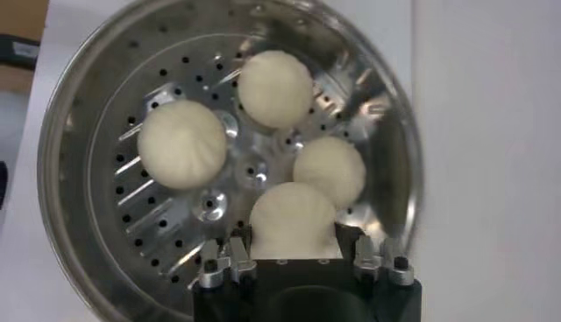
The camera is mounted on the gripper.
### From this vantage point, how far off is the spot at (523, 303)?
47.3 cm

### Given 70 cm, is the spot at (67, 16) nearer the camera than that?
yes

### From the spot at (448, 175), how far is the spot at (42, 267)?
58.5 cm

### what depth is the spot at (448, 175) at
47.0 cm

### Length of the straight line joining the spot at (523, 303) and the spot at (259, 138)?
52.9 cm

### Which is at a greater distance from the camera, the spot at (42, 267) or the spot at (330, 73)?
the spot at (42, 267)

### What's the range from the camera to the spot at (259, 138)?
28.2 cm

